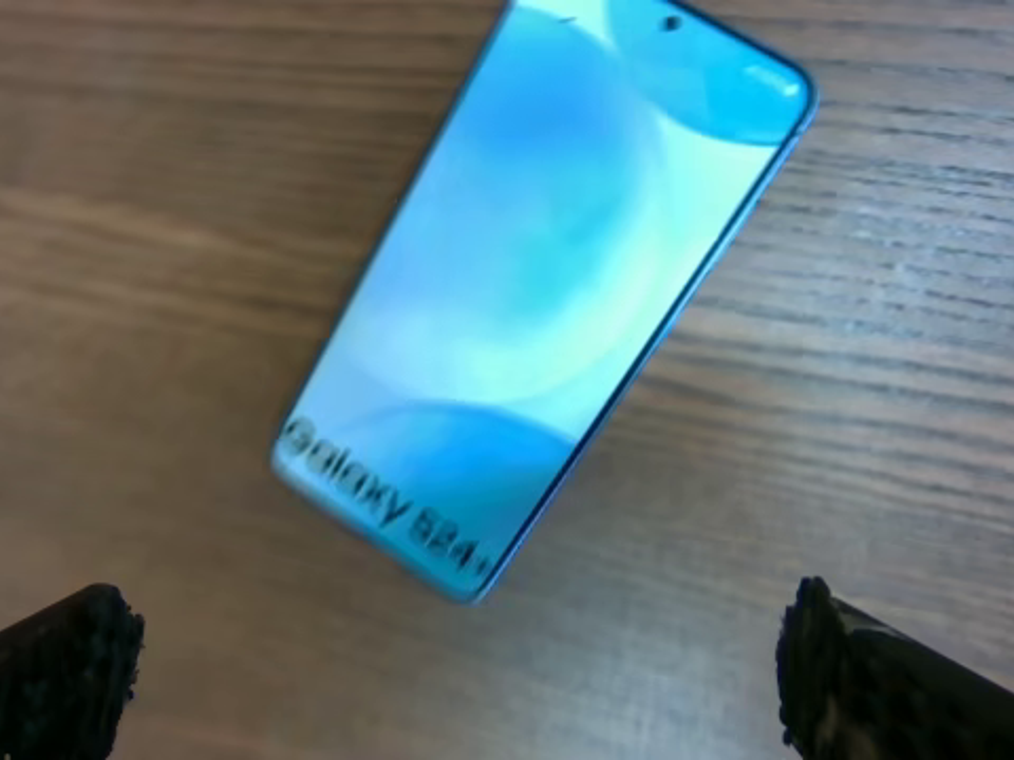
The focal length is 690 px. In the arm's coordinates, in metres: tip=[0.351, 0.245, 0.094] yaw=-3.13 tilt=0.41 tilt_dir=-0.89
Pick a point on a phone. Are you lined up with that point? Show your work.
Phone: pixel (626, 123)
Going straight down, the gripper lands at: (552, 463)
Gap right in the image ~ 0.016 m
Gap up in the image ~ 0.085 m
Image right, in the arm's axes = (cos(yaw), sin(yaw)) = (cos(-3.13), sin(-3.13)) = (-1.000, -0.012)
Image up, in the arm's axes = (-sin(yaw), cos(yaw)) = (0.012, -1.000)
Move = gap right * image right + gap up * image up = 0.016 * (-1.000, -0.012) + 0.085 * (0.012, -1.000) = (-0.015, -0.085) m
Goal = tip + move = (0.351, 0.245) + (-0.015, -0.085) = (0.336, 0.160) m
Distance to move = sqrt((-0.015)**2 + (-0.085)**2) = 0.086 m
Lined up (within 0.02 m)? 0.086 >= 0.02, so no
